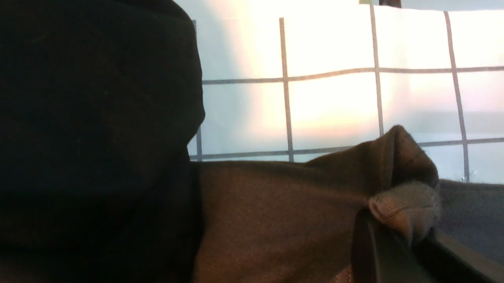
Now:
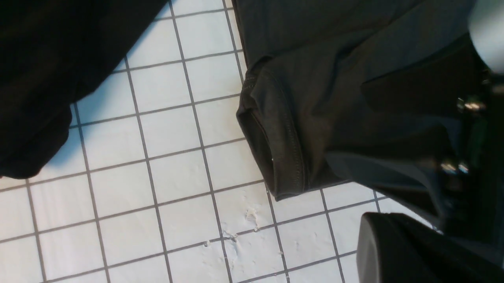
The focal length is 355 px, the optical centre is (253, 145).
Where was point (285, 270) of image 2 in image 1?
out of view
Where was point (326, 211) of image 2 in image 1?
out of view
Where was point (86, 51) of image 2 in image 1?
out of view
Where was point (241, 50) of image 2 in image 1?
out of view
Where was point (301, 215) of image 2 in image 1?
out of view
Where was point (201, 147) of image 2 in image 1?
out of view
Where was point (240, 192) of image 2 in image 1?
out of view
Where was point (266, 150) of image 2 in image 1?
out of view
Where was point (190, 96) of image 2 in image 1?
out of view
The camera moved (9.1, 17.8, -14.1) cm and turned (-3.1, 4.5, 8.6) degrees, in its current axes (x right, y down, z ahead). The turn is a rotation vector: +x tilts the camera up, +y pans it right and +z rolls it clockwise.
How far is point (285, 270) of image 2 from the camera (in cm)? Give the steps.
Same point in image 1: out of view, so can't triangulate
Depth: about 30.6 cm
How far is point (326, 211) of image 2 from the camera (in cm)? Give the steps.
Same point in image 1: out of view, so can't triangulate
Depth: about 31.6 cm
